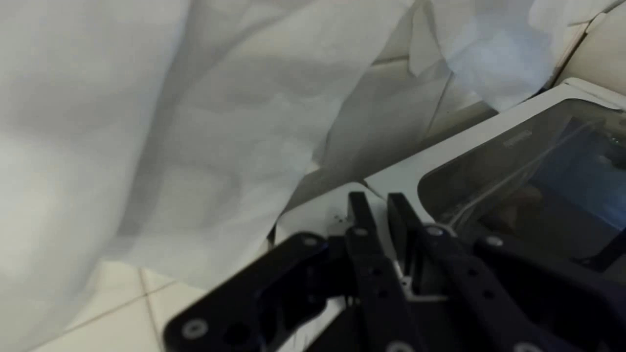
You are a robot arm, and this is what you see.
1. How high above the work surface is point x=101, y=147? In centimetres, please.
Measured up from the work surface, point x=101, y=147 is at 2.5cm.
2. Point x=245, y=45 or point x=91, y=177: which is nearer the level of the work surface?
Of point x=245, y=45 and point x=91, y=177, point x=245, y=45 is lower.
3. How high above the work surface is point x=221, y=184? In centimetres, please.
Point x=221, y=184 is 1.6cm above the work surface.
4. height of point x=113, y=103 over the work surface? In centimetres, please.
Point x=113, y=103 is 2.1cm above the work surface.
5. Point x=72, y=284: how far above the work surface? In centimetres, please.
Measured up from the work surface, point x=72, y=284 is at 3.5cm.
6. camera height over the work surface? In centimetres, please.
The camera is 12.2cm above the work surface.
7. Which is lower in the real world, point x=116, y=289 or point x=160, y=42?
The one that's lower is point x=116, y=289.
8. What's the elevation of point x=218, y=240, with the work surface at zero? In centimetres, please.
Point x=218, y=240 is 2.4cm above the work surface.
